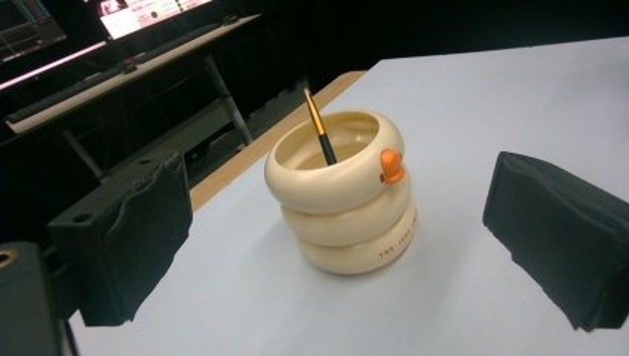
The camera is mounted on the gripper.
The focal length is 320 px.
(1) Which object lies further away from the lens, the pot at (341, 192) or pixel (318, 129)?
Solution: pixel (318, 129)
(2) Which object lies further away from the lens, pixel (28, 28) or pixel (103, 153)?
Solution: pixel (103, 153)
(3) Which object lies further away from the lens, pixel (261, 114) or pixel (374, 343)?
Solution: pixel (261, 114)
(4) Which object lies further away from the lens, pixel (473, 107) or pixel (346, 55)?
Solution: pixel (346, 55)
